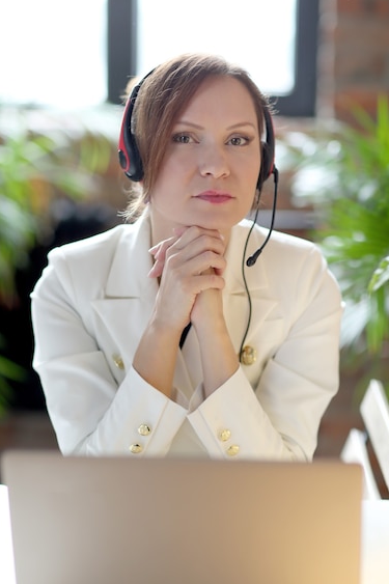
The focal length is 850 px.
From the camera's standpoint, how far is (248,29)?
3.12 meters

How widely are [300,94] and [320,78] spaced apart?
0.16 m

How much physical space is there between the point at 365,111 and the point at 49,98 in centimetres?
117

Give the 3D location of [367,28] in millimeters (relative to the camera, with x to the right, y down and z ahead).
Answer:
(588, -894, 2893)

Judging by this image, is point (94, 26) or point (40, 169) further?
point (94, 26)

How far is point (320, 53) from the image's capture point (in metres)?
3.06

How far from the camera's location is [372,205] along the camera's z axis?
220 cm

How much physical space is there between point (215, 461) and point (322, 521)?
4.7 inches

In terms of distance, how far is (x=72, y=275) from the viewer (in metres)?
1.48

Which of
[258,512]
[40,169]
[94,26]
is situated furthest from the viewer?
[94,26]

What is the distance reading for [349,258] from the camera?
211 cm

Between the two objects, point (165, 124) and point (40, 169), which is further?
point (40, 169)

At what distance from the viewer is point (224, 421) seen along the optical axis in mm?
1313

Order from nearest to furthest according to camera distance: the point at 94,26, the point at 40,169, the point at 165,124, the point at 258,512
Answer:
1. the point at 258,512
2. the point at 165,124
3. the point at 40,169
4. the point at 94,26

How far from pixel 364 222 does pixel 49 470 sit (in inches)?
59.0

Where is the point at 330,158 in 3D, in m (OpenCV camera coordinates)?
(0.37, -0.37, 2.33)

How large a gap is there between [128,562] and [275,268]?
0.77 m

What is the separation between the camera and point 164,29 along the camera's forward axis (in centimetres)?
314

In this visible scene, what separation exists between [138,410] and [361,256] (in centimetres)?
98

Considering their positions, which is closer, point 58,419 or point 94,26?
point 58,419

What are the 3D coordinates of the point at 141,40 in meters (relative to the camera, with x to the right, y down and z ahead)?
(-0.20, -0.93, 3.15)

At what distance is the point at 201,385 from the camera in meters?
1.36

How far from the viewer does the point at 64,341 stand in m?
1.42
